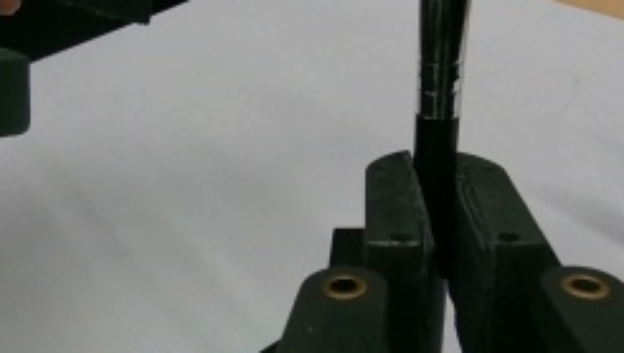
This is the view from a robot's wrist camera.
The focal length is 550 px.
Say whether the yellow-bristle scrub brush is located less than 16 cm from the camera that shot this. I don't see any yellow-bristle scrub brush in this image.
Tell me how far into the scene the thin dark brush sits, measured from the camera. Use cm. 8 cm
